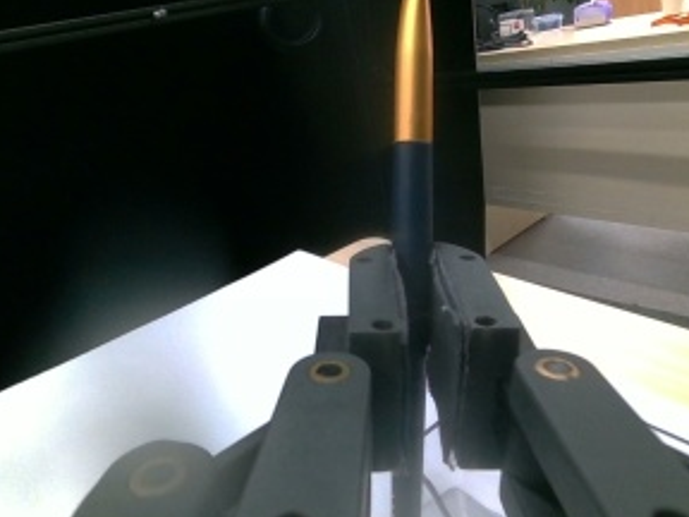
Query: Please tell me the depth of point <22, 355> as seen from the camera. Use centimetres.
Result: Seen from the camera, point <22, 355> lies at a depth of 107.8 centimeters.
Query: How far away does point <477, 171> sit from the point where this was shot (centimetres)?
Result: Point <477, 171> lies at roughly 129.4 centimeters from the camera.
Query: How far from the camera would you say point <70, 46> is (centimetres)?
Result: In this image, the depth of point <70, 46> is roughly 105.7 centimeters.
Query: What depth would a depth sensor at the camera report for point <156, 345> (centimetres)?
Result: From where the picture was taken, point <156, 345> is about 48.6 centimeters away.
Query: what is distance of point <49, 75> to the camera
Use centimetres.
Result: Looking through the camera, point <49, 75> is about 104.1 centimeters away.
